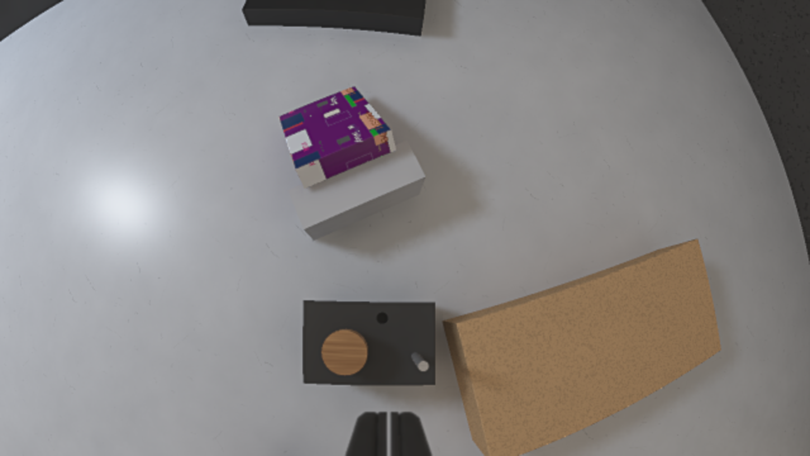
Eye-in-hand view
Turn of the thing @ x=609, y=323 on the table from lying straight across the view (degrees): 14
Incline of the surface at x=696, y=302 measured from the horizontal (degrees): 0
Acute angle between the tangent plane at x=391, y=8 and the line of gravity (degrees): 89
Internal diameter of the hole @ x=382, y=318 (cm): 0.8
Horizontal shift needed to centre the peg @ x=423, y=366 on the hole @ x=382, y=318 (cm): 3.3
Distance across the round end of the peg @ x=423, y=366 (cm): 0.6
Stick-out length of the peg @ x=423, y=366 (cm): 4.4
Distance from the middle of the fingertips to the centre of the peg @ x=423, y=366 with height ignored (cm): 2.2
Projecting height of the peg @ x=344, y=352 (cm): 1.7
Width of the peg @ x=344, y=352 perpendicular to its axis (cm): 2.8
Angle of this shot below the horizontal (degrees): 77
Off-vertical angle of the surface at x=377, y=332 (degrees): 90
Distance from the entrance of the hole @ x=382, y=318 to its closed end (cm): 1.3
